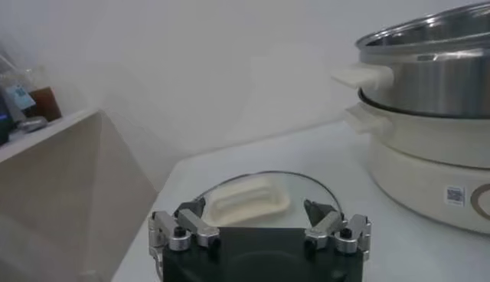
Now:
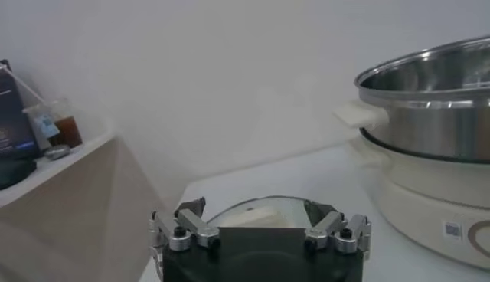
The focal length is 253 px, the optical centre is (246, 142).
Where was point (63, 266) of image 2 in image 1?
[45, 248]
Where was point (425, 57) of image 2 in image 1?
[430, 23]
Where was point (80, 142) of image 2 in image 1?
[59, 116]
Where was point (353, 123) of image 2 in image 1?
[354, 82]
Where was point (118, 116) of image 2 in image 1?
[101, 90]
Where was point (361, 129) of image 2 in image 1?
[361, 95]
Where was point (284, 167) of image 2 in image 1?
[276, 144]
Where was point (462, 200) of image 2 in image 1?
[468, 162]
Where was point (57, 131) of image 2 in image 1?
[33, 102]
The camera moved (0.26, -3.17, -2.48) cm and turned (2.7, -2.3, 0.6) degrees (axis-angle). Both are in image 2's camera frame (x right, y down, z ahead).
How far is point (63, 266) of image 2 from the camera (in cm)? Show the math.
Match in image 1: (45, 248)
Lens distortion: small
Corrected for the turn = (45, 248) rotated by (-2.7, 2.3, -0.6) degrees = (58, 261)
Parallax in x = 58 - 63 = -5 px, too small to triangulate
Estimated depth ~ 94.3 cm
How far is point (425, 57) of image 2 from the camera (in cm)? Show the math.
Match in image 1: (430, 23)
Lens distortion: small
Corrected for the turn = (430, 23) rotated by (-2.7, 2.3, -0.6) degrees = (441, 32)
Parallax in y = 32 - 57 = -25 px
Pixels from centre = 32 - 142 = -110 px
Depth = (focal length * move down - pixels from centre * move ahead) / parallax = (253 * (-3.17) - (-110) * (-2.48)) / (-25) = (-802.01 - 272.8) / (-25) = -1074.81 / (-25) = 43.0 cm
